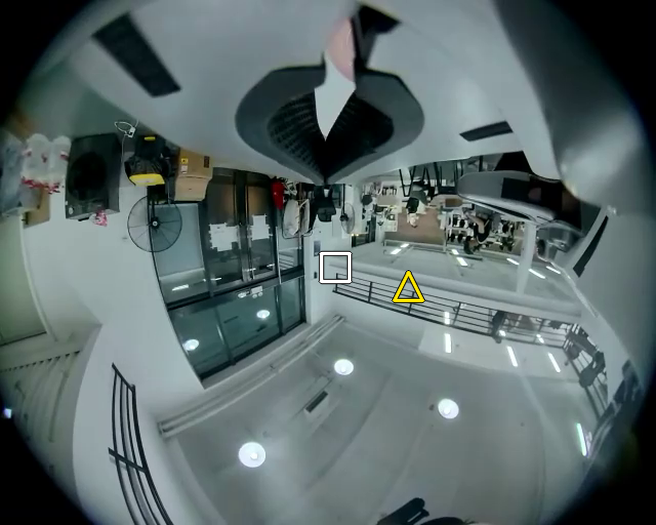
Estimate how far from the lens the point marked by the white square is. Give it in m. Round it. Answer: 5.7
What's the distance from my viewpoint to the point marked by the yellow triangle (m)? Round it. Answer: 4.1
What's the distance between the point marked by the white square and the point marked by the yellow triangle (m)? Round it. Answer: 2.6
